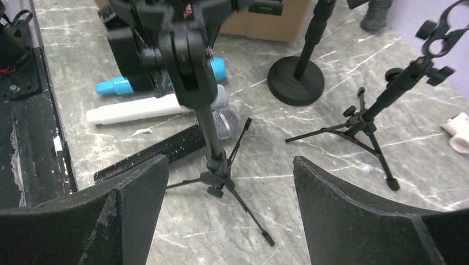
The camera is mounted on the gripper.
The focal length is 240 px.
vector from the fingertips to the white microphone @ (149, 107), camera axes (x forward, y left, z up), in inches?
(9.9, 5.7, 2.3)

